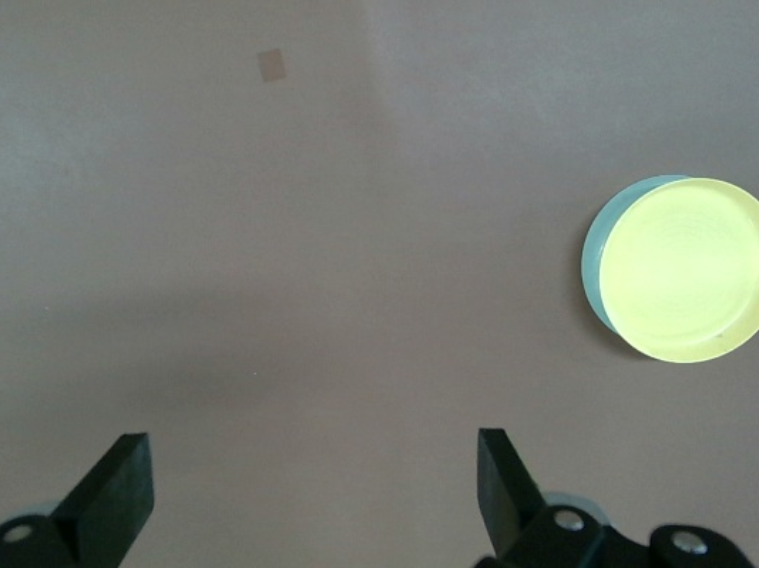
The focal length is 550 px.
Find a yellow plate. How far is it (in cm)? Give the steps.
Location: (694, 255)
Opposite edges: (692, 178), (692, 360)
Size in pixels = 360 − 178 = 182 px
True size ≈ 18.4 cm
Distance = focal length × true size ÷ size in pixels = 550 × 18.4 ÷ 182 = 55.6 cm
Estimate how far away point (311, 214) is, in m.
0.565
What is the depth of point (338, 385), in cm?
58.4
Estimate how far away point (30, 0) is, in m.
0.541
